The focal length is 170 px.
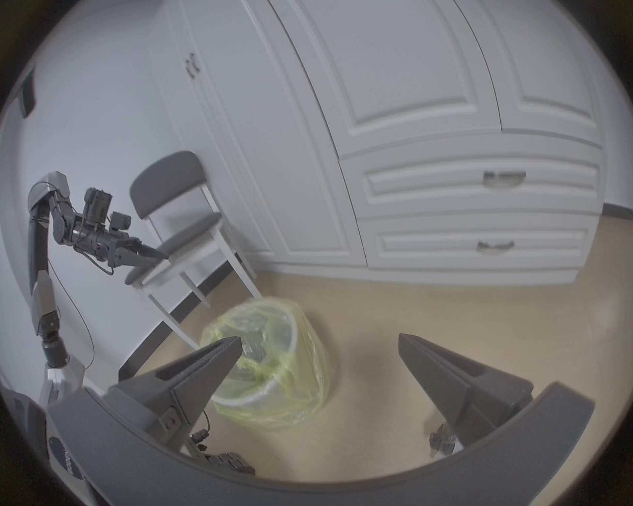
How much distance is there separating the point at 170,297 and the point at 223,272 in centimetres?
38.9

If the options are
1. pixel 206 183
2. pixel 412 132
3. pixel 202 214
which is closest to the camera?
pixel 412 132

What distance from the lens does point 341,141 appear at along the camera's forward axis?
379 mm

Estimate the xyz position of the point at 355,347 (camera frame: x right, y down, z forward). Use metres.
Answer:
(0.112, 0.270, 0.447)

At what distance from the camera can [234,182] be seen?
645 mm

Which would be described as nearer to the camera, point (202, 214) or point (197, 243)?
point (197, 243)

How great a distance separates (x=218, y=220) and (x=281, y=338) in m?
0.402

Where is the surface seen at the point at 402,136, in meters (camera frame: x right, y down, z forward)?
(0.191, -0.259, 0.310)

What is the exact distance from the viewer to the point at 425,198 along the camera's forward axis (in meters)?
0.366

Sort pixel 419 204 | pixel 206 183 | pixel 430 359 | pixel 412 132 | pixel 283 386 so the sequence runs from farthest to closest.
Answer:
pixel 206 183, pixel 419 204, pixel 412 132, pixel 283 386, pixel 430 359

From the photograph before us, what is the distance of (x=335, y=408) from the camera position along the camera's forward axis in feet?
1.053

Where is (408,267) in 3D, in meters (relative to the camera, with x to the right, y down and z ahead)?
(0.301, 0.045, 0.515)

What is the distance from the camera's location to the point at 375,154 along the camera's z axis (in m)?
0.361

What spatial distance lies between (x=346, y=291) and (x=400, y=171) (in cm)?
45.6

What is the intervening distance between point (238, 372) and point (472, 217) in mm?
658

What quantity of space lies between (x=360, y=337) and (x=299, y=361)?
11.07 inches

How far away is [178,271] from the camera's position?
1.462ft

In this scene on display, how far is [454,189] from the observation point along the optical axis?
31.5 centimetres

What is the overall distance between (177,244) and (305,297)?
0.506 meters

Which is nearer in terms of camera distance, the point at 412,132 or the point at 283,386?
the point at 283,386

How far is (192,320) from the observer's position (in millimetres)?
822

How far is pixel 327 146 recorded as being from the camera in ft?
1.327
